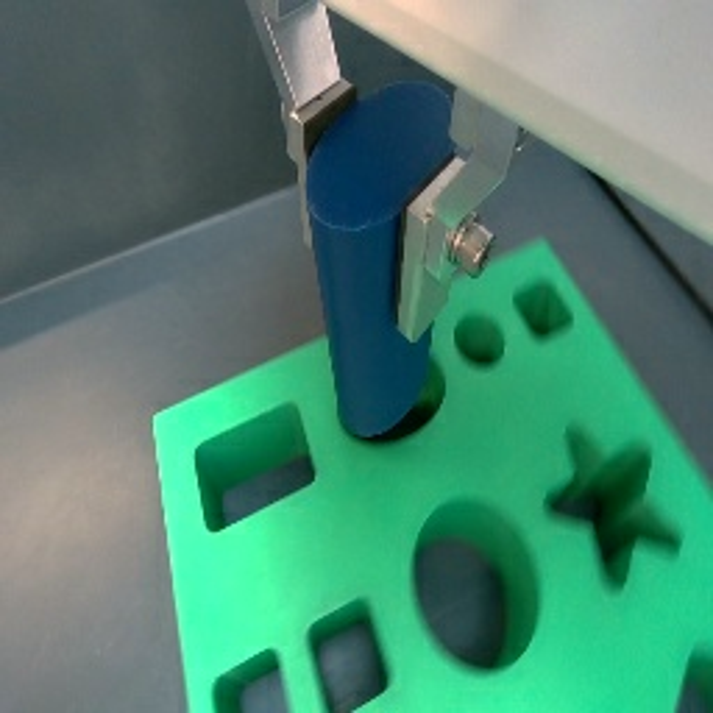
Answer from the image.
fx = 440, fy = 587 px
Of point (527, 572) and point (689, 291), which one is farther from the camera?
point (689, 291)

Of point (505, 547) and point (185, 179), which one is farther from the camera?
point (185, 179)

Of point (123, 174) and point (112, 680), which one is farther from the camera?
point (123, 174)

Let me check the distance from point (689, 291) to point (185, 179).
approx. 36 cm

If I'm looking through this camera, how far away is point (349, 683)?
approx. 21 cm

In three-dimensional space, how far apart are point (505, 547) and point (349, 683)?
approx. 9 cm

